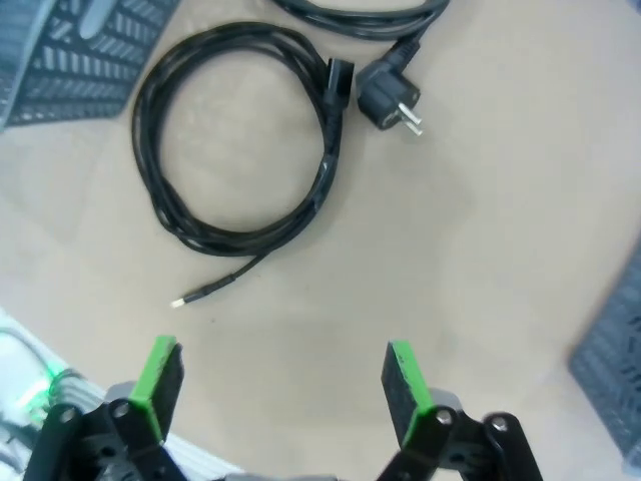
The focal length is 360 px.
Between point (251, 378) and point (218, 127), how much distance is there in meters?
0.207

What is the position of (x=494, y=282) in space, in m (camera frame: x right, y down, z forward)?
(0.133, 0.026, 0.257)

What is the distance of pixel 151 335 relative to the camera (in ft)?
0.984

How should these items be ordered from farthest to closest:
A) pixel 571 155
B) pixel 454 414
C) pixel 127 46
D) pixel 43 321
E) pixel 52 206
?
pixel 43 321, pixel 52 206, pixel 571 155, pixel 127 46, pixel 454 414

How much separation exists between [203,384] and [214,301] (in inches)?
3.51

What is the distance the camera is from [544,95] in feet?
0.711

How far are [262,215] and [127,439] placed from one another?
19.8cm

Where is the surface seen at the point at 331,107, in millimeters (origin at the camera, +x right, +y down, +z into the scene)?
(7, -87, 215)

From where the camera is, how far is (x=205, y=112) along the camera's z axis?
24.5 cm

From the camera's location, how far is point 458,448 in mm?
84

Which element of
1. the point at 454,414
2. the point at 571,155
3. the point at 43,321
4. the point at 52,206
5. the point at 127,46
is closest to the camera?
the point at 454,414

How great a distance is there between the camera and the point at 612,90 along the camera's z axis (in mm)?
205

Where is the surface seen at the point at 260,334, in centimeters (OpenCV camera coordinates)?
(-4.8, 6.9, 28.7)

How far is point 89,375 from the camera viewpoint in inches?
12.87

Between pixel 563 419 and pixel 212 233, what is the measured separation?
0.378 meters

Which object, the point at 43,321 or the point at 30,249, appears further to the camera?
the point at 43,321

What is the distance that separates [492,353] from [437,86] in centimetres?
21.4

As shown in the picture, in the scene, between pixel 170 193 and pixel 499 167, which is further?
pixel 170 193

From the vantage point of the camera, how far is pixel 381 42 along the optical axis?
8.70 inches

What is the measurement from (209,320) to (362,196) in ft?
0.519

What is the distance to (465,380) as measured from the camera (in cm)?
28.1

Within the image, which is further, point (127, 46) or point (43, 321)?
point (43, 321)

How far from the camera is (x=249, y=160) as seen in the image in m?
0.252
